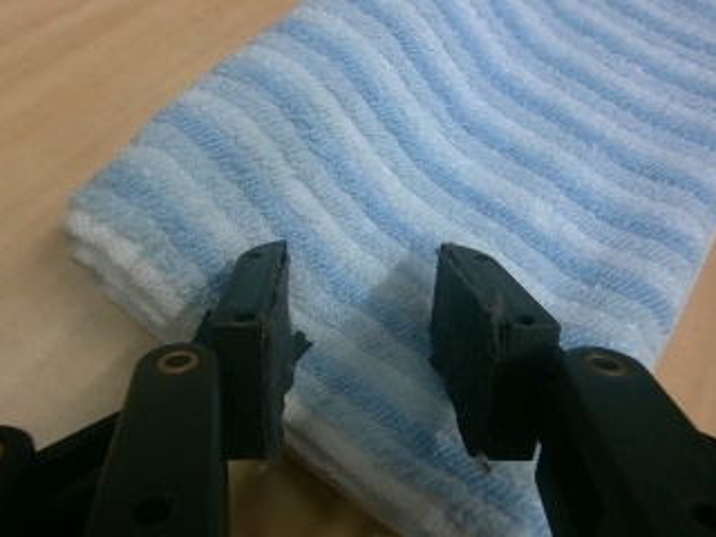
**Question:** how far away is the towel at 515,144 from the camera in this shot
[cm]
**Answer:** Around 14 cm.

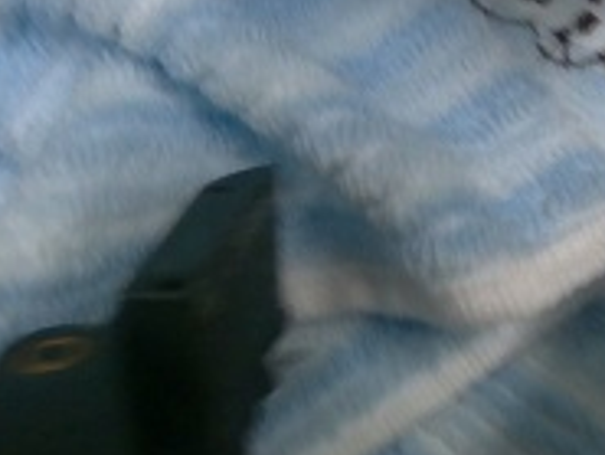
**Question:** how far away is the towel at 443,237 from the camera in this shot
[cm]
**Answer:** Around 8 cm.

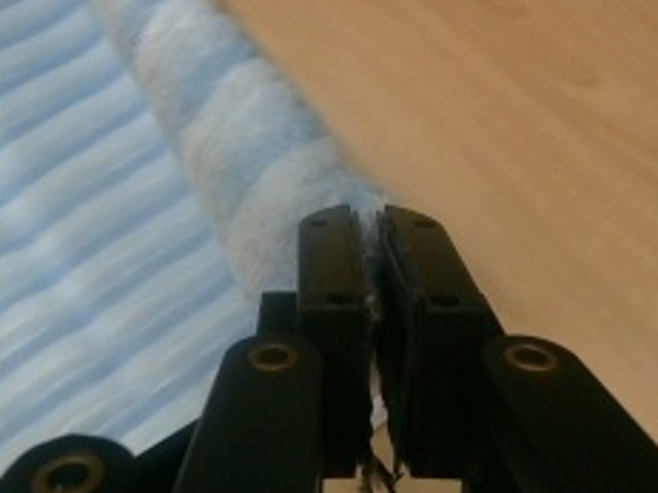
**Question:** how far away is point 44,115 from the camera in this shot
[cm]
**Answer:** Around 23 cm.

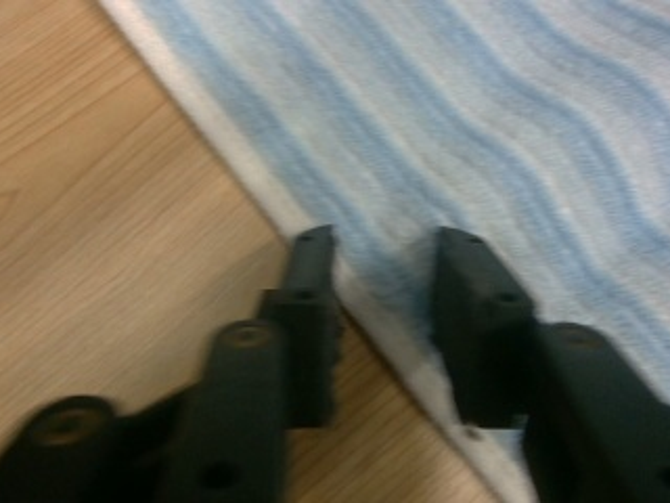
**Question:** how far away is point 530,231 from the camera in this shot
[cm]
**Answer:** Around 12 cm.

